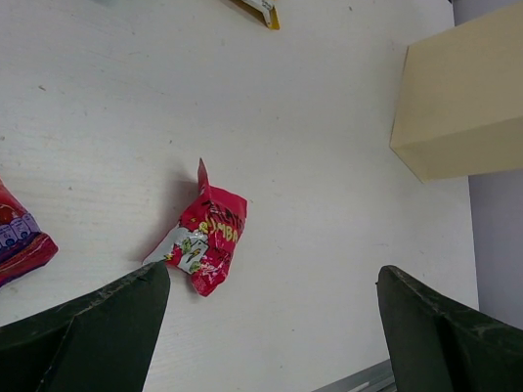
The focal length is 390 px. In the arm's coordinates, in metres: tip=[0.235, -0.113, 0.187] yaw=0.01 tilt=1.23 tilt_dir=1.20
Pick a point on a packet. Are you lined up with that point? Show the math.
Packet: pixel (199, 245)
Going straight down, the gripper lands at: (101, 283)
Error right in the image ≈ 0.062 m
Error up in the image ≈ 0.030 m
Image right, in the arm's axes = (cos(yaw), sin(yaw)) = (cos(0.01), sin(0.01)) = (1.000, 0.010)
Image up, in the arm's axes = (-sin(yaw), cos(yaw)) = (-0.010, 1.000)
Move = error right × image right + error up × image up = 0.062 × (1.000, 0.010) + 0.030 × (-0.010, 1.000) = (0.062, 0.031) m
Goal = tip + move = (0.235, -0.113) + (0.062, 0.031) = (0.297, -0.082) m
Length of the move = √(0.062² + 0.031²) = 0.069 m
Lined up (within 0.02 m)? 0.069 ≥ 0.02, so no
